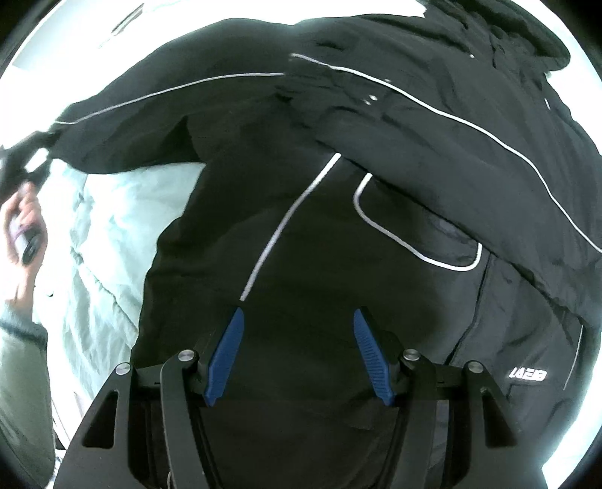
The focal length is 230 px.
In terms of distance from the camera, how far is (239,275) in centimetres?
15.1

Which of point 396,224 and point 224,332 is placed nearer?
point 224,332

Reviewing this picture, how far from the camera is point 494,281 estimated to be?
0.129 metres

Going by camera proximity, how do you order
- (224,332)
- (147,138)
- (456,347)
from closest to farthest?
1. (224,332)
2. (456,347)
3. (147,138)

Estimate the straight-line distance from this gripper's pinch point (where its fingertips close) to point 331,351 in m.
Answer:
0.039

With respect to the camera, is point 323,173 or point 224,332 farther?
point 323,173

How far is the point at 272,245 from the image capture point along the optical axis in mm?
152

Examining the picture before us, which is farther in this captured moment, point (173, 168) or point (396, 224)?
point (173, 168)

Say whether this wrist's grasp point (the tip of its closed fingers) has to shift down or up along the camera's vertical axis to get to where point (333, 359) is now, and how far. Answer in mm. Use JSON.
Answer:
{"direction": "down", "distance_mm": 36}

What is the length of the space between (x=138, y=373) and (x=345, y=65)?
0.781 feet

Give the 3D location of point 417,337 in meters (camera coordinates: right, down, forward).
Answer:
(0.080, 0.058, 0.136)

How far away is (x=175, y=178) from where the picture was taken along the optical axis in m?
0.183

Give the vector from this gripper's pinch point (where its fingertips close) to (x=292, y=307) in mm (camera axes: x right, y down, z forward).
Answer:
(-6, 0, 19)

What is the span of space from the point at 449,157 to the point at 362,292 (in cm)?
12.3

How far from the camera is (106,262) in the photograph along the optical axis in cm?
21.4

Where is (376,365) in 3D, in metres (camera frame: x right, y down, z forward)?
(0.029, 0.044, 0.077)

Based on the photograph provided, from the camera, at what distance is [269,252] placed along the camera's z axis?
15.2cm

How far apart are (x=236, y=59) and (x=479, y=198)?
23.7 centimetres

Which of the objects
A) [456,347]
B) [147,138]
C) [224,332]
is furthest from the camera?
[147,138]

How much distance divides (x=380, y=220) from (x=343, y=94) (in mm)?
105

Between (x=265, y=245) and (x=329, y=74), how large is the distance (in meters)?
0.150

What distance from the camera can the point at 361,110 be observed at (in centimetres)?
15.1

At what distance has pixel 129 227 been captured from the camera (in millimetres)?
202

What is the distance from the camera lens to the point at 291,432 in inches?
5.30

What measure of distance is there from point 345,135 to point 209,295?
0.489 ft

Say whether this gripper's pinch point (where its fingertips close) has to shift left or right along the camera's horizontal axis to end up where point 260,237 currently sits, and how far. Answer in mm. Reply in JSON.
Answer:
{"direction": "left", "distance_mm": 27}

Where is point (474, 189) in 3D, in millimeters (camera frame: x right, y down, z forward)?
(133, -47, 136)
